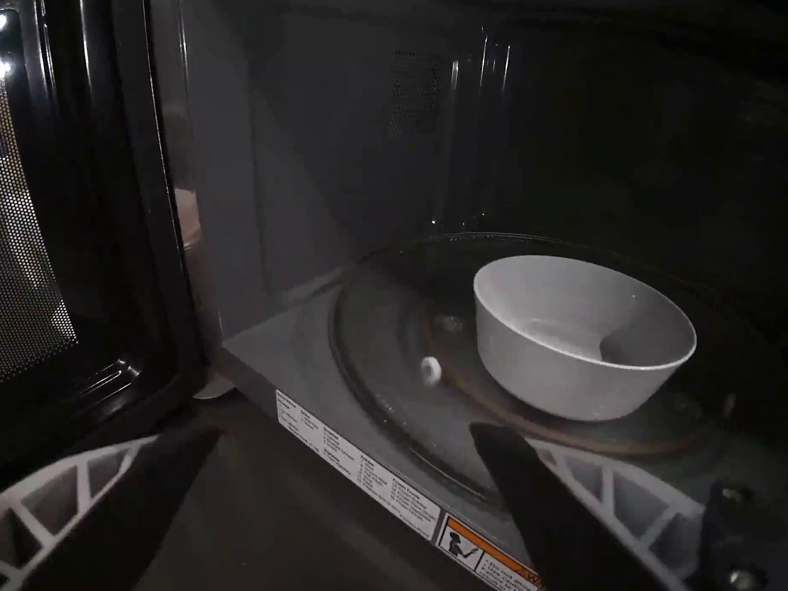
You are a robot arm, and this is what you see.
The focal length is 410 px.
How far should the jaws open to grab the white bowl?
That'd be about 9.7 cm.

